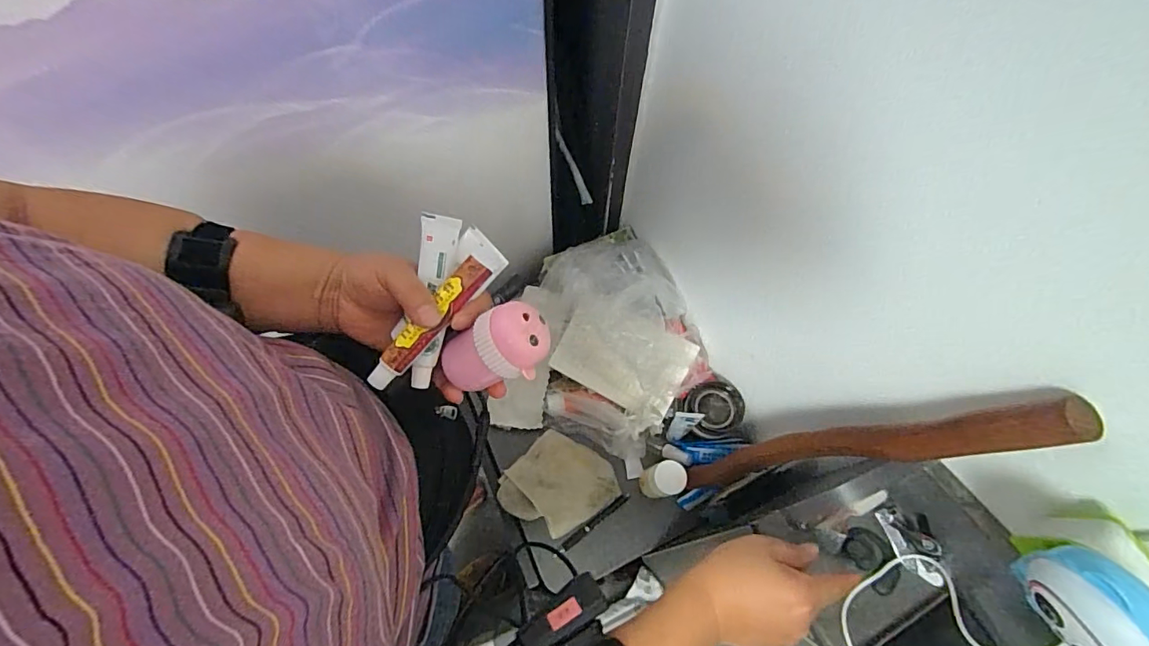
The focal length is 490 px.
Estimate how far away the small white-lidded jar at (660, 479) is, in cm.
70.9
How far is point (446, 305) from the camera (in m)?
0.341
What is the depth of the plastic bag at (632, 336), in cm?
76.8
